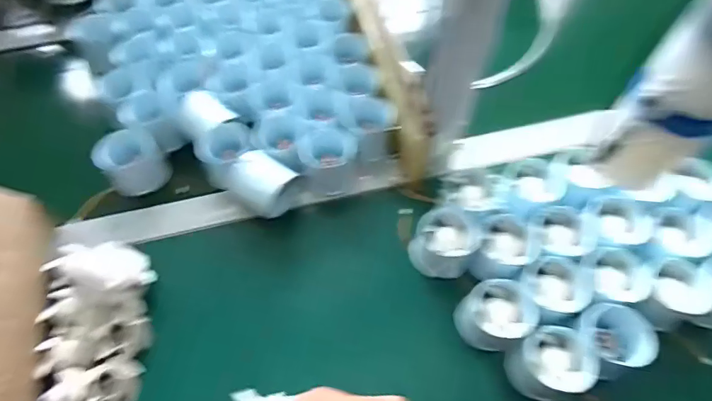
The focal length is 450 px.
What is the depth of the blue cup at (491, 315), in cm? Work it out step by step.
Opposite edges: (452, 315), (539, 315)
Physical size ~ 7.9 cm
Size in pixels = 539 - 452 = 87 px
Distance from the camera = focal length * physical size / size in pixels = 450 * 7.9 / 87 = 40.9 cm
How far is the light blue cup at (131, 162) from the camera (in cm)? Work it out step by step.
Opposite edges: (108, 133), (154, 191)
Physical size ~ 8.3 cm
Size in pixels = sqrt((154 - 108)**2 + (191 - 133)**2) = 74 px
Distance from the camera = focal length * physical size / size in pixels = 450 * 8.3 / 74 = 50.5 cm
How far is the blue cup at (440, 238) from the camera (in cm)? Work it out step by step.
Opposite edges: (408, 242), (481, 242)
Physical size ~ 7.1 cm
Size in pixels = 481 - 408 = 73 px
Distance from the camera = focal length * physical size / size in pixels = 450 * 7.1 / 73 = 43.8 cm
